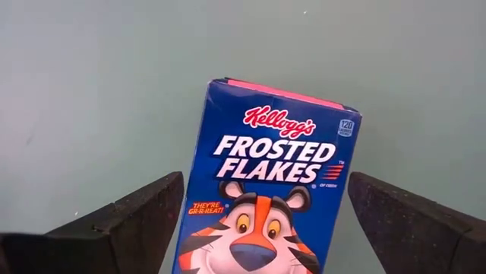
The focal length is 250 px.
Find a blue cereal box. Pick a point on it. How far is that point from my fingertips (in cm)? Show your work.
Where the fingertips would meet: pixel (267, 182), depth ≈ 11.0 cm
Blue cereal box: pixel (277, 138), depth ≈ 10.5 cm
Forward = object depth - fingertip depth = 10.5 - 11.0 = -0.5 cm
Right of the fingertips ≈ 0.4 cm
Down from the fingertips ≈ -2.0 cm
Total distance = √(forward² + right² + down²) = √((-0.5)² + 0.4² + (-2.0)²) = 2.1 cm
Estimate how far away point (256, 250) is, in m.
0.111
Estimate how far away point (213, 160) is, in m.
0.104
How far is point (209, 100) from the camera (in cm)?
10.0
